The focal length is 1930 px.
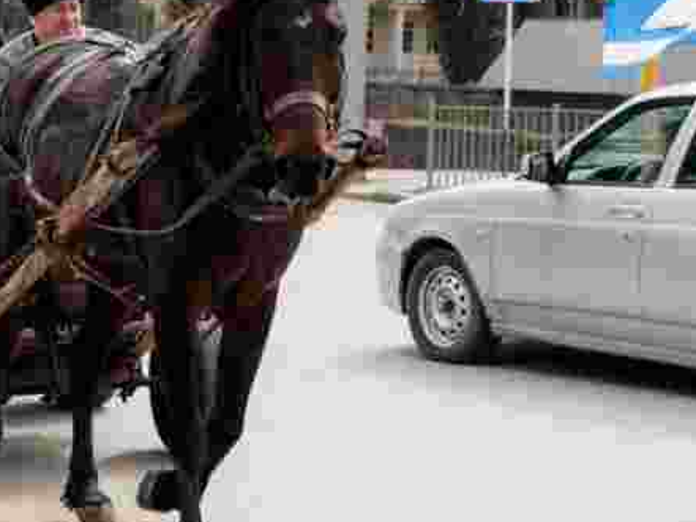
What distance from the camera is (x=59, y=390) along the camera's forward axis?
8364mm

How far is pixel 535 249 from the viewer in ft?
36.1

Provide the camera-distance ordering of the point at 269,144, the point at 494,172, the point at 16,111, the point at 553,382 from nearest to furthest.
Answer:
the point at 269,144, the point at 16,111, the point at 553,382, the point at 494,172

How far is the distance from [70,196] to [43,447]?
2.28m

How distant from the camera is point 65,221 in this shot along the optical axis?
6792 mm

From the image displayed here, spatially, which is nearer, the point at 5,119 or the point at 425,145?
the point at 5,119

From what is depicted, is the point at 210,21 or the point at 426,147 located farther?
the point at 426,147

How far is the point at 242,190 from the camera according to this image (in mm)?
6085

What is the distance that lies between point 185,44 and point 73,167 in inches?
40.0

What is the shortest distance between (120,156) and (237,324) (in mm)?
682

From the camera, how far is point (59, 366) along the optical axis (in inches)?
325

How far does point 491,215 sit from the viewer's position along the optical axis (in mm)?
11322

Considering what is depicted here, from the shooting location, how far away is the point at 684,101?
10558 millimetres

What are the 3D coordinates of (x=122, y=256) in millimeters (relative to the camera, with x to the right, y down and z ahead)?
(-804, -16, 6834)

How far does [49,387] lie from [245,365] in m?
2.28

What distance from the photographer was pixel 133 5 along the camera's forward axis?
170ft

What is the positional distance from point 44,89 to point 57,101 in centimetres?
33

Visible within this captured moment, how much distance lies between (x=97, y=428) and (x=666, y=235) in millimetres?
3167

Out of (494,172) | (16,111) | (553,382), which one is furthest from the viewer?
(494,172)

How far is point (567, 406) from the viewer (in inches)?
398

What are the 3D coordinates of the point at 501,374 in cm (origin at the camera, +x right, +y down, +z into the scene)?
(88, 65, 1117)

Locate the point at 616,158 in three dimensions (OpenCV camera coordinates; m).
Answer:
(1.50, -0.57, 10.85)

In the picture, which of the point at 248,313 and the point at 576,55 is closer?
the point at 248,313
